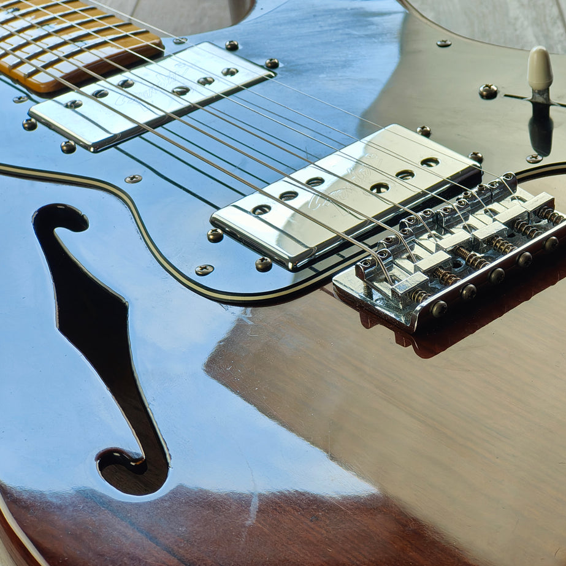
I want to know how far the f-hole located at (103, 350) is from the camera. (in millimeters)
338
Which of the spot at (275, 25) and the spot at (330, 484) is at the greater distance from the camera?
spot at (275, 25)
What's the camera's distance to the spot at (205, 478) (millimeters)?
283
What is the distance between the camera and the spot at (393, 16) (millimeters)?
454
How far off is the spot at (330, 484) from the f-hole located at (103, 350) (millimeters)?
92
